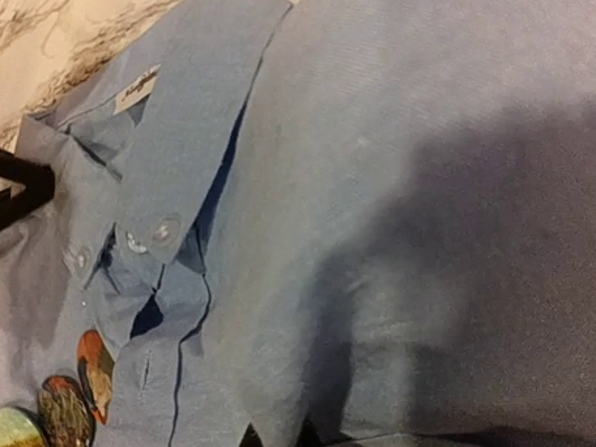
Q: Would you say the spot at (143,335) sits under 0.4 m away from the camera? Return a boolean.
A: true
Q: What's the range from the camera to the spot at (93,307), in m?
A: 0.171 m
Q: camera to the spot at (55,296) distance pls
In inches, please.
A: 7.3 in
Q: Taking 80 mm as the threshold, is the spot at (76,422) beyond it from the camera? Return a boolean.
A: true
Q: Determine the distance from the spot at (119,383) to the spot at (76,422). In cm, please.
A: 4.4 cm
